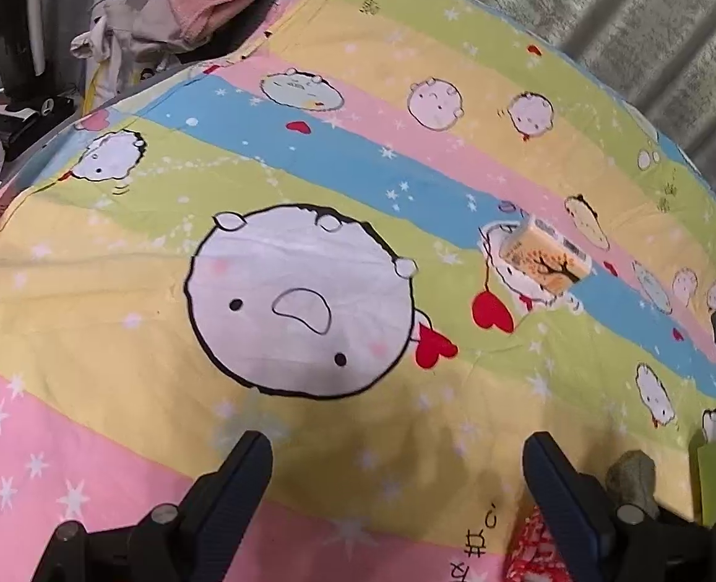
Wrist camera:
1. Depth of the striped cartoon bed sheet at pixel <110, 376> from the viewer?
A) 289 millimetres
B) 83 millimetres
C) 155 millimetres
C)
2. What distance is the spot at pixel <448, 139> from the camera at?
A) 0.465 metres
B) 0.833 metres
A)
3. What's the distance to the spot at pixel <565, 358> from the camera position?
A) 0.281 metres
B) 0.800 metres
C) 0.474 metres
A)
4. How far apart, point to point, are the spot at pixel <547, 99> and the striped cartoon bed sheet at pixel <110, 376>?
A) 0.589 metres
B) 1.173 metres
A)
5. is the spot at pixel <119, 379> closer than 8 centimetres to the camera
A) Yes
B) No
B)
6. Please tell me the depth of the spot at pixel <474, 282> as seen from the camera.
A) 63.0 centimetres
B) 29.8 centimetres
B)
